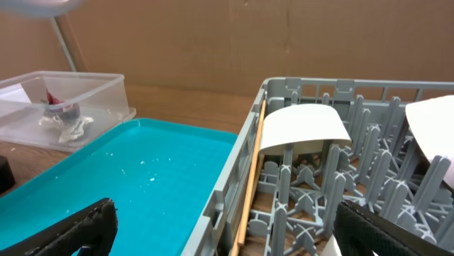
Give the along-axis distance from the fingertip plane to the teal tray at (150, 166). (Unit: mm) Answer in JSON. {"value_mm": 263}
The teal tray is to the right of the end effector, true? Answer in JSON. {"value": false}
